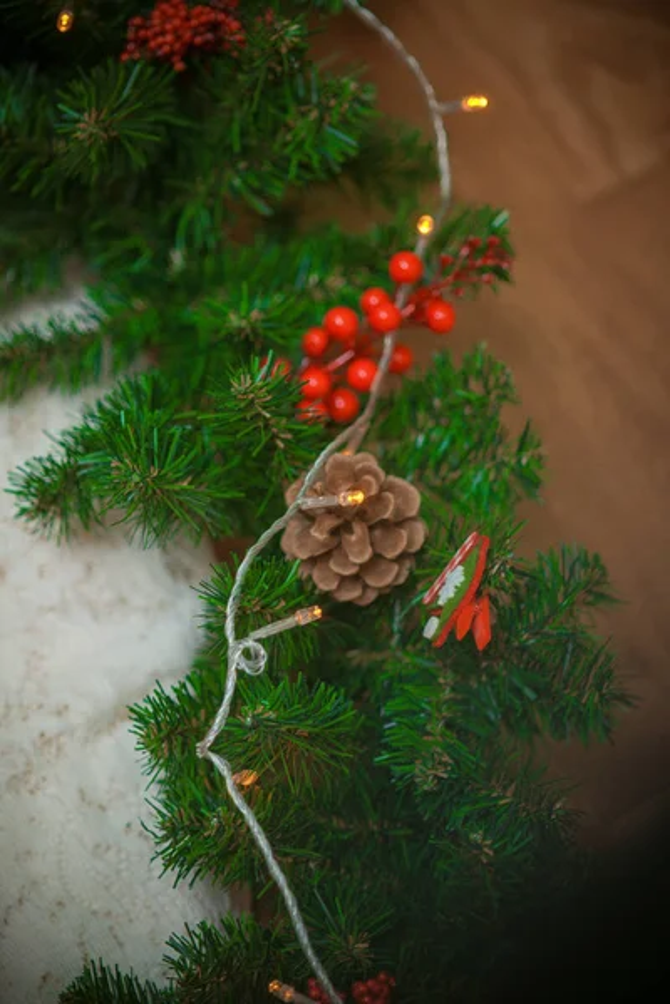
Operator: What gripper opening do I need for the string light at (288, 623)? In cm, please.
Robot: 0.4 centimetres
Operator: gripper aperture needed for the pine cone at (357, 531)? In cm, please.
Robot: 4.7 centimetres
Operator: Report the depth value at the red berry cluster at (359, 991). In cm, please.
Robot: 49.4 centimetres
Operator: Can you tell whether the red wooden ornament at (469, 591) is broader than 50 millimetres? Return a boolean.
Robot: False
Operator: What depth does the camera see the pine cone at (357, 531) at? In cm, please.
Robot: 52.2 centimetres
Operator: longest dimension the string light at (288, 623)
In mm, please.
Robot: 27 millimetres
